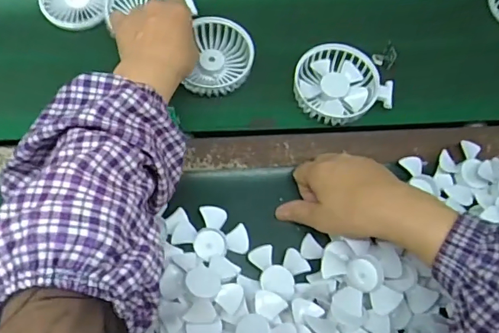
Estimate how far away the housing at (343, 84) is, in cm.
50.2
